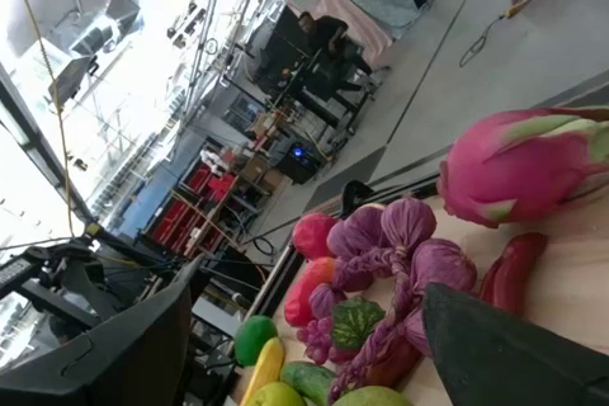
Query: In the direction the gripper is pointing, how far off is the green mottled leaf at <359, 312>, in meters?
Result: 0.24 m.
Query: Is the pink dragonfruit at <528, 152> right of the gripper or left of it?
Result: Right.
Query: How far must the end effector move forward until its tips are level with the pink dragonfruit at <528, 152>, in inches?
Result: 7 in.
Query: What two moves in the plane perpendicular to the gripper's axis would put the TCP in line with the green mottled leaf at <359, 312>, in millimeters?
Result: 75 mm right; 157 mm down.
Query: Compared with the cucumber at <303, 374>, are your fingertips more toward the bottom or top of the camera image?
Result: Top.
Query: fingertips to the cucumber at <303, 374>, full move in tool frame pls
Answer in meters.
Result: 0.03 m right; 0.25 m down; 0.26 m forward.
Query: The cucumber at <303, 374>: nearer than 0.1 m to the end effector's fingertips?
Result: No.
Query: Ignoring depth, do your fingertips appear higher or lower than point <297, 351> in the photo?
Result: Higher.
